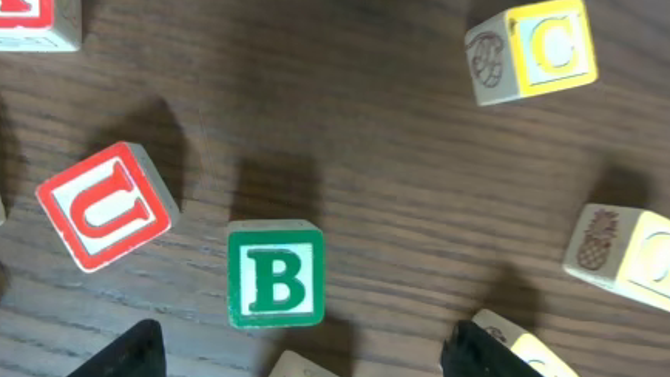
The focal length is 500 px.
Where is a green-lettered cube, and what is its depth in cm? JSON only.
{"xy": [275, 247], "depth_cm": 15.6}
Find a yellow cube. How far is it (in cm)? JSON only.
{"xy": [635, 254], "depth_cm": 17.3}
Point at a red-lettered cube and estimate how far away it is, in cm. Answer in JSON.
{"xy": [107, 201], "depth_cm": 14.8}
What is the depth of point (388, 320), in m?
0.192
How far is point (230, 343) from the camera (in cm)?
18.4
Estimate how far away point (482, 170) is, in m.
0.196
